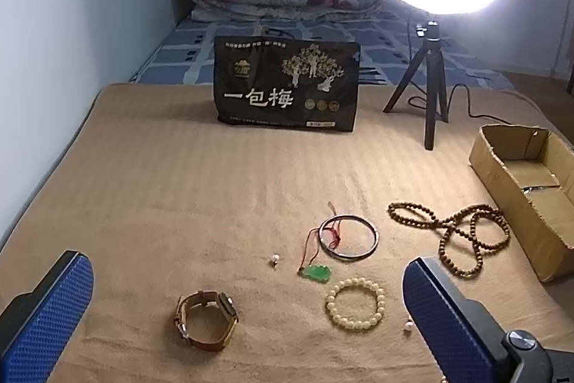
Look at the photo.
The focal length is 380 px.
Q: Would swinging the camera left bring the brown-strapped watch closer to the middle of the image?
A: Yes
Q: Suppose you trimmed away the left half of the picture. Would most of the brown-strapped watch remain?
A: No
